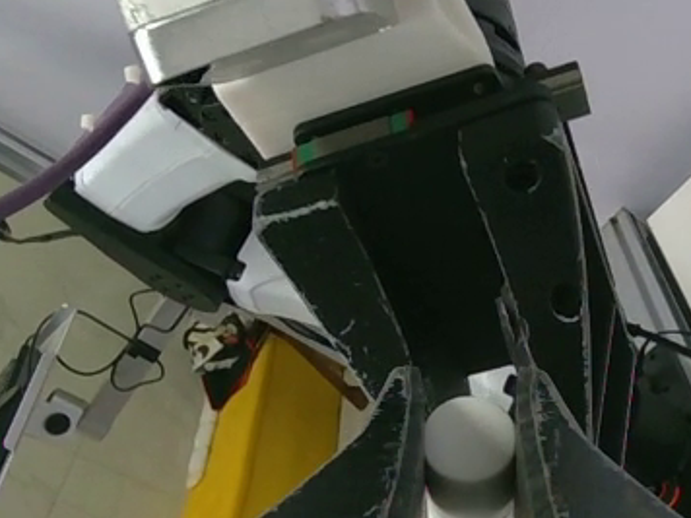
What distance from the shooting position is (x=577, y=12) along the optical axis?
709 mm

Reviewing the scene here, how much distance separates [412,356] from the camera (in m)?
0.204

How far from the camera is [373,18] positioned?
0.160 meters

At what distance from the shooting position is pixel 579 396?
7.61 inches

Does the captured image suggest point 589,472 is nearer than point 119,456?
Yes

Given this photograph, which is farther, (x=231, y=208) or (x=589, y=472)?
(x=231, y=208)

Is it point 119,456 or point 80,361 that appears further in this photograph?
point 119,456

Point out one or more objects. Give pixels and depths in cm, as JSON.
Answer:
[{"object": "bottle", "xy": [470, 456], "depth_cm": 12.9}]

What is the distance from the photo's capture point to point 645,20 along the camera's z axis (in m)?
0.705

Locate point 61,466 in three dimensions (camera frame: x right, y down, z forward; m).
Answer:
(-0.882, 0.661, 2.812)

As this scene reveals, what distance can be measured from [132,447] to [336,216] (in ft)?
9.838

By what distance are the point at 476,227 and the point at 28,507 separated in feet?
8.978

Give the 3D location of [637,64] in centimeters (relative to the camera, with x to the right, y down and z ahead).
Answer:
(26.3, -17.5, 72.5)

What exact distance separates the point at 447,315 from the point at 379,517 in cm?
13.8

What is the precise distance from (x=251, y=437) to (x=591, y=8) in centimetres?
237.5

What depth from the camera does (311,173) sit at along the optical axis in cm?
19.2

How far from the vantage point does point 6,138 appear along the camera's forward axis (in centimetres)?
79.2

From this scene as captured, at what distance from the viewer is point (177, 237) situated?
52.6 centimetres
